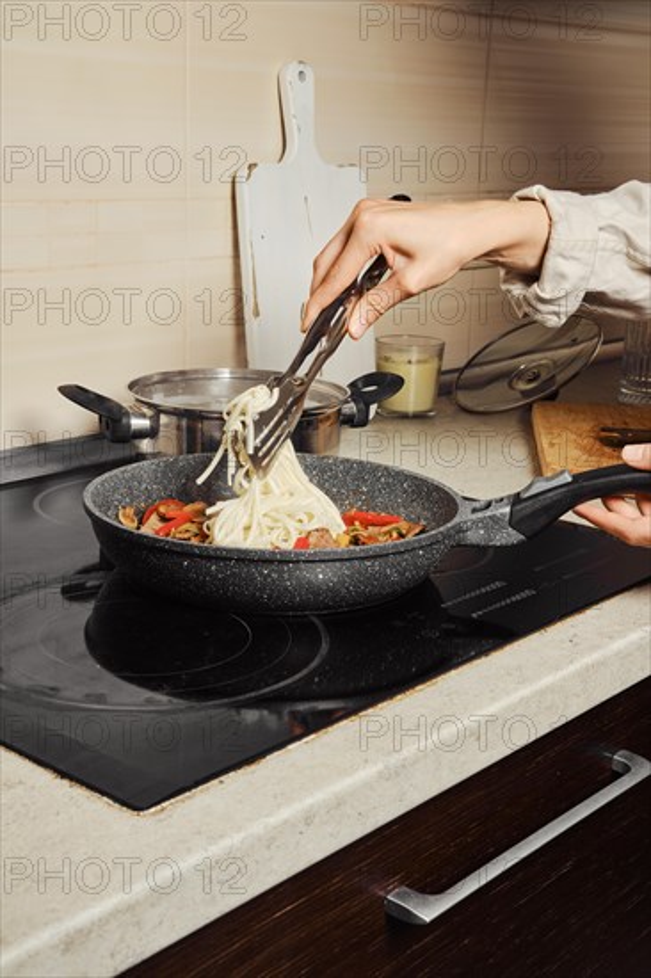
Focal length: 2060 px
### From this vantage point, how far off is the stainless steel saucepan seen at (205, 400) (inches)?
In this image, the depth of the stainless steel saucepan seen at (205, 400) is roughly 74 in.

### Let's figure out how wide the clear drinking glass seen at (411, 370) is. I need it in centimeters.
The width of the clear drinking glass seen at (411, 370) is 7 cm.

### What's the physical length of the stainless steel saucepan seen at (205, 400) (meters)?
Along its longest axis, the stainless steel saucepan seen at (205, 400) measures 0.29 m.

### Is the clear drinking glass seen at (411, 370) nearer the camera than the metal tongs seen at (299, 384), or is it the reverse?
Comparing the clear drinking glass seen at (411, 370) with the metal tongs seen at (299, 384), the nearer to the camera is the metal tongs.

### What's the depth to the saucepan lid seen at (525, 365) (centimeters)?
The estimated depth of the saucepan lid seen at (525, 365) from the camera is 222 cm.

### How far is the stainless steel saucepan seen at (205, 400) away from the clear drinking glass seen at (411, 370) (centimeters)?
Measured in 3D, the distance from the stainless steel saucepan seen at (205, 400) to the clear drinking glass seen at (411, 370) is 34 cm.

